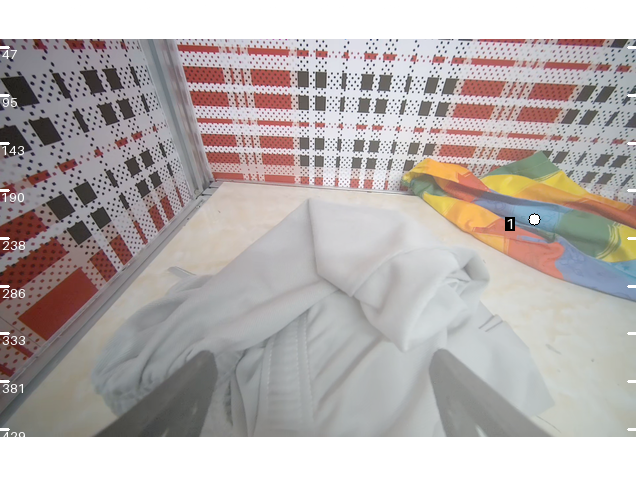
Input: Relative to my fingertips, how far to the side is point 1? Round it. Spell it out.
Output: Thirty-three centimetres to the right
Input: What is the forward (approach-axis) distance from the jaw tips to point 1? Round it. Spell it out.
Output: Twenty-five centimetres
